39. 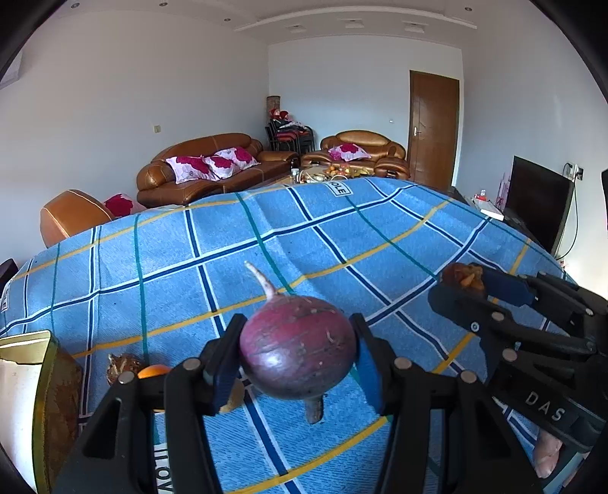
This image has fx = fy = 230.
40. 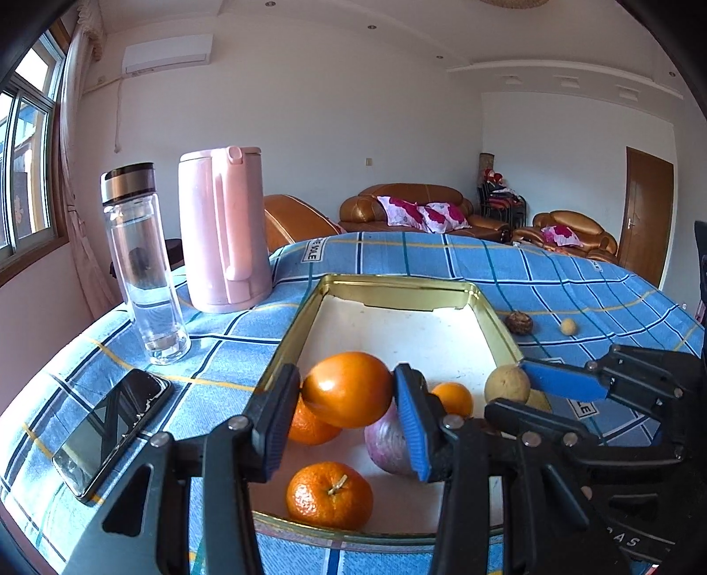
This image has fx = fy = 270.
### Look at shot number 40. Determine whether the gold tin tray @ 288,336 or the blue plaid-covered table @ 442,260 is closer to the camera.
the gold tin tray

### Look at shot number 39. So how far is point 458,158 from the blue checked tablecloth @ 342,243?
4.28 metres

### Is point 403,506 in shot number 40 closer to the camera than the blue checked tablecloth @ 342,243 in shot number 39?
yes

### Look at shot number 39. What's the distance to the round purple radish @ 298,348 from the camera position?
0.08 metres

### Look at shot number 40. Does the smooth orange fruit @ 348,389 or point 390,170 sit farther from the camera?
point 390,170

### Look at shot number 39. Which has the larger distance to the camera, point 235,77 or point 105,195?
point 235,77

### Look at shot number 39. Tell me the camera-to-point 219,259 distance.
0.26 metres

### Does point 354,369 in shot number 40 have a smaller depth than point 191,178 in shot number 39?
yes

